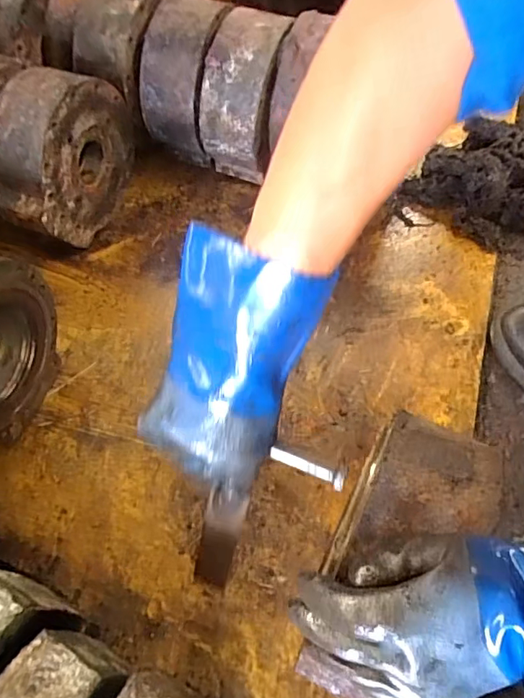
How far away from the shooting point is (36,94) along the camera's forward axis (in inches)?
24.72

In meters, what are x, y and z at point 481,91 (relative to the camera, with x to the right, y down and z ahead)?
(0.101, -0.120, 0.235)

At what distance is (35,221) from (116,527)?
0.41 metres

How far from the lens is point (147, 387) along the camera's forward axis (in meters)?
0.67

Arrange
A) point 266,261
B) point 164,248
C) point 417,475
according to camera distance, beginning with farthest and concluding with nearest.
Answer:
point 164,248 > point 417,475 > point 266,261

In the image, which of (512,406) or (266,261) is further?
(512,406)

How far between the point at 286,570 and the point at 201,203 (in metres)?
0.58

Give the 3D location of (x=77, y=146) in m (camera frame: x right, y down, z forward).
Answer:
(-0.254, -0.280, 0.690)

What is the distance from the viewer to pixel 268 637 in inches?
20.49

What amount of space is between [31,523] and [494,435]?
1.830 feet

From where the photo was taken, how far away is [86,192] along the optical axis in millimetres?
739

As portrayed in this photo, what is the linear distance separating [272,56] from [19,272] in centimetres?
43.6

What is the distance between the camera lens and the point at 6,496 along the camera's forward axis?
0.59 meters

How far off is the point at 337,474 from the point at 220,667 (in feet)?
0.91

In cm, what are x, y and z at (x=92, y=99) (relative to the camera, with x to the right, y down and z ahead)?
(-23.0, -33.9, 67.8)

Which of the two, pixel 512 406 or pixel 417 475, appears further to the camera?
pixel 512 406

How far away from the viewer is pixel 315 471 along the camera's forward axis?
37.7cm

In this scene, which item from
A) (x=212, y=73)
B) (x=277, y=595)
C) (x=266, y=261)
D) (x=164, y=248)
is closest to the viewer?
(x=266, y=261)

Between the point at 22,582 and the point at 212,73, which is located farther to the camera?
the point at 212,73

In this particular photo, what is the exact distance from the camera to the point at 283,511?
582 millimetres

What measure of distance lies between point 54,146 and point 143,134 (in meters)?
0.21

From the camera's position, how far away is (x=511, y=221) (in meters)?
0.78

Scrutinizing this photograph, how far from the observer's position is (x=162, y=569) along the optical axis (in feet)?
1.80
